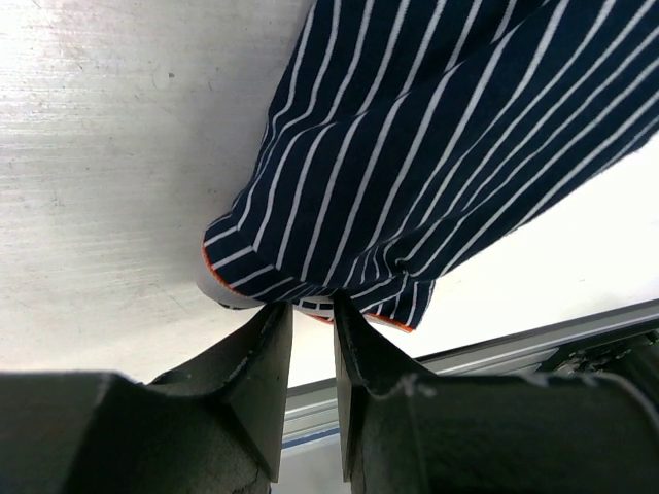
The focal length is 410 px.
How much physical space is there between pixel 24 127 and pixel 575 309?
0.332m

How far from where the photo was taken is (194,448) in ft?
0.168

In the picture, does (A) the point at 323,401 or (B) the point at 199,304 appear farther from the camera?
(A) the point at 323,401

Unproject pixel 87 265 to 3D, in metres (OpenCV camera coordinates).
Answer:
(-0.075, 0.004, 0.125)

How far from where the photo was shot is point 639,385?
1.239 ft

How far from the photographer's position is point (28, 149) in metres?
0.094

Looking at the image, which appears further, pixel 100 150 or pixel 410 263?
pixel 410 263

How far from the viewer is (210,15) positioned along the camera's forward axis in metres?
0.086

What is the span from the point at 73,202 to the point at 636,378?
474 millimetres

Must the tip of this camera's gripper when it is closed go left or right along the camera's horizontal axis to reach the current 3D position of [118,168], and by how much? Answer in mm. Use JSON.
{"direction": "left", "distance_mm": 49}

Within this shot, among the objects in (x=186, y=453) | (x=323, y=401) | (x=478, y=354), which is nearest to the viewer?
(x=186, y=453)

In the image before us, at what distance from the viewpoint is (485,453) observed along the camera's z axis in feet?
0.098

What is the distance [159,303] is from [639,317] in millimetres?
396

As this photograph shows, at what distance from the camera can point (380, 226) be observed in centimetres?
11.4

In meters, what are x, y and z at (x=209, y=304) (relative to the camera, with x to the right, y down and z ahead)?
(-0.046, 0.020, 0.158)

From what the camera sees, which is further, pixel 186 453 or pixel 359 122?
pixel 359 122

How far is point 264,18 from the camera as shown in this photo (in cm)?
9.0

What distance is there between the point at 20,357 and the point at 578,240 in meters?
0.262

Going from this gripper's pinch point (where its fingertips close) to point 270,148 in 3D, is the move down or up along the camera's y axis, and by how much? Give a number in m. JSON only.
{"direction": "up", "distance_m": 0.044}

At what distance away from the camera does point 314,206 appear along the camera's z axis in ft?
0.357

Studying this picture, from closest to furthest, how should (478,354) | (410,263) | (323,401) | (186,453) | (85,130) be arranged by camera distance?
(186,453), (85,130), (410,263), (323,401), (478,354)

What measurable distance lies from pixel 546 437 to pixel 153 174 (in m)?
0.107

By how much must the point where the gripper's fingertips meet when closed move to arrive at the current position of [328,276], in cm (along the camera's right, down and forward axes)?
(0.5, -1.0, -2.5)

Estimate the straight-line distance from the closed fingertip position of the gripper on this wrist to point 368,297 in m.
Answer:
0.020

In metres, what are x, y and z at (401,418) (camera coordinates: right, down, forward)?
(0.006, 0.014, 0.034)

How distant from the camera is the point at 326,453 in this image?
367 millimetres

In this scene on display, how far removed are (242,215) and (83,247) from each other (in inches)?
1.95
